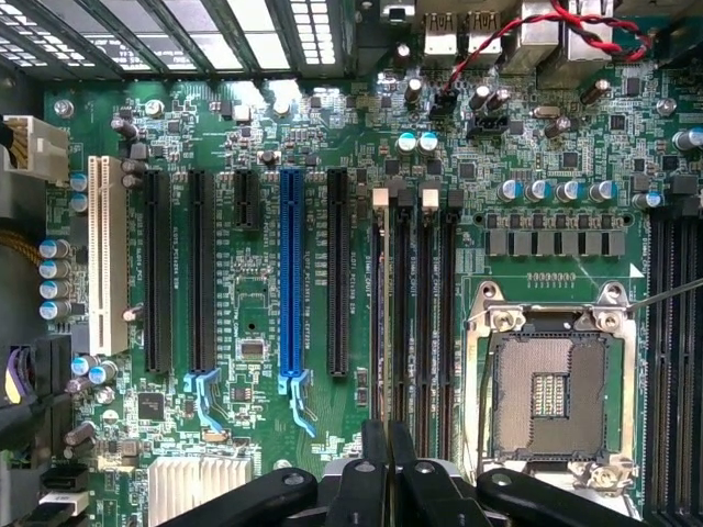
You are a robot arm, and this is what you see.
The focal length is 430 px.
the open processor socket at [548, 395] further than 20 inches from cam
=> No.
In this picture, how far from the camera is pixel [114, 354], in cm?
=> 18.9 centimetres.
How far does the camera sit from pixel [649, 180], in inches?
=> 7.6 inches.
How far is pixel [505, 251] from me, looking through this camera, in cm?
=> 19.1 centimetres.
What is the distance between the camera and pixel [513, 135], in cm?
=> 19.5 centimetres.
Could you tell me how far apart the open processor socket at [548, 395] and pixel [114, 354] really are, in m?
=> 0.195 metres.
